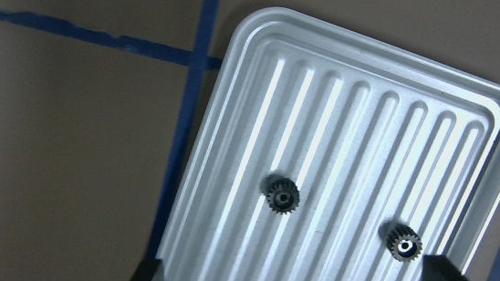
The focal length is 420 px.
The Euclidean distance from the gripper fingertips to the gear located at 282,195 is 124 mm.
